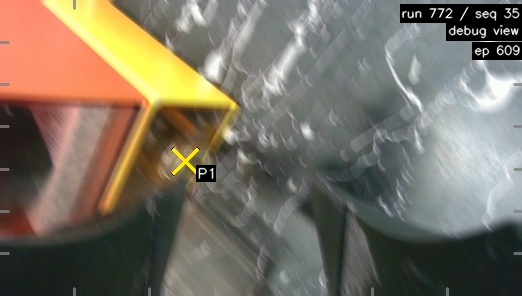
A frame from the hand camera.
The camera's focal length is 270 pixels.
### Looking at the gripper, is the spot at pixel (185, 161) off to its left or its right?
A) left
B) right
A

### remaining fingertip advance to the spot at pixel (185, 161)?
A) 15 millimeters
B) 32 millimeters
A

